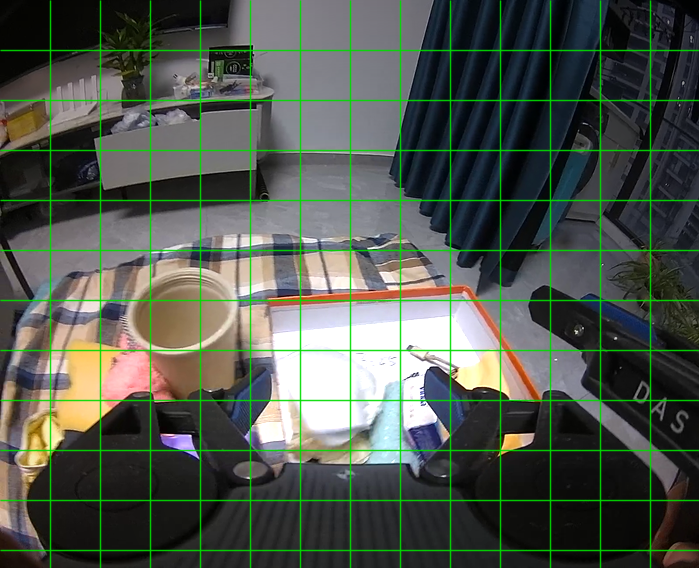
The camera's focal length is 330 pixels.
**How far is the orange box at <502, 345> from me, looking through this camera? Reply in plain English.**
The depth is 30.1 cm.

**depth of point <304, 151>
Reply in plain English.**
The depth is 150.5 cm.

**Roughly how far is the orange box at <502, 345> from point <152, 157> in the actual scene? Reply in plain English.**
Close to 110.7 cm.

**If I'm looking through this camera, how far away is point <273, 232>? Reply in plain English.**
I'd estimate 109.4 cm.

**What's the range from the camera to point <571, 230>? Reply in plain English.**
Looks like 164.7 cm.

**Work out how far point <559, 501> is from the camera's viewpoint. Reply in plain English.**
4.3 cm.

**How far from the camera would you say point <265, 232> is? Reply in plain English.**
108.7 cm or so.

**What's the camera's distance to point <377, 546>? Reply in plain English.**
That's 4.0 cm.

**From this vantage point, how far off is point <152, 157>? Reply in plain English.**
Roughly 85.5 cm from the viewpoint.

